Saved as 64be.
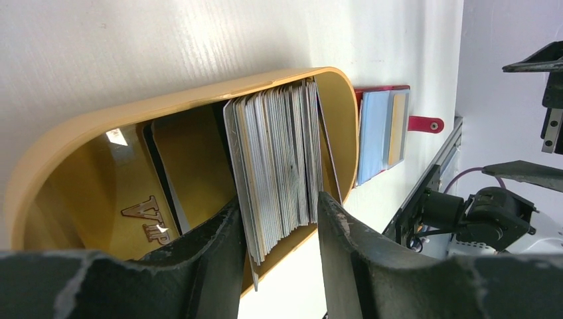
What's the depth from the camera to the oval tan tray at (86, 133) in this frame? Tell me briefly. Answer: About 0.084 metres.
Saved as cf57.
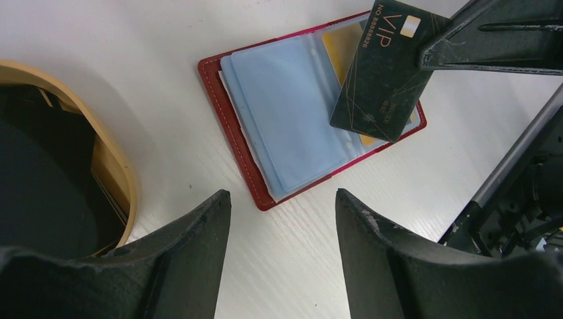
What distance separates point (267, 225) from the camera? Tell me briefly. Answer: Approximately 0.194 metres.
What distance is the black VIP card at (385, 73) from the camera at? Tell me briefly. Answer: Approximately 0.186 metres.
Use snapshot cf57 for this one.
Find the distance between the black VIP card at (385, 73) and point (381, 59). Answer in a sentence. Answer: I get 0.009 metres.
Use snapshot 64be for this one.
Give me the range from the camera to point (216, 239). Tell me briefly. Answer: Roughly 0.083 metres.
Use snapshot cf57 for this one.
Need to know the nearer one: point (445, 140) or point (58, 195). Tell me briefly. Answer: Closer: point (58, 195)
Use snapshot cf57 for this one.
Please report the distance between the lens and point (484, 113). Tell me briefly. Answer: 0.270 metres from the camera.
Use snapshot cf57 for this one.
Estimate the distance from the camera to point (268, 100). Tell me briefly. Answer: Roughly 0.185 metres.
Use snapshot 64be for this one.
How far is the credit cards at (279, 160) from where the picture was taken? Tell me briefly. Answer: 0.146 metres from the camera.
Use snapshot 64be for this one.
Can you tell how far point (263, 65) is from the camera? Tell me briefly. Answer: Depth: 0.187 metres.
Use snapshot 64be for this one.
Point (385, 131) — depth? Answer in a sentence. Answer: Point (385, 131) sits about 0.325 metres away.
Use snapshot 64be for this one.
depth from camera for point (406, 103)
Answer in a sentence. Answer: It's about 0.356 metres away.
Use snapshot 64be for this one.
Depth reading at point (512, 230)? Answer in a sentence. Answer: It's 0.400 metres away.
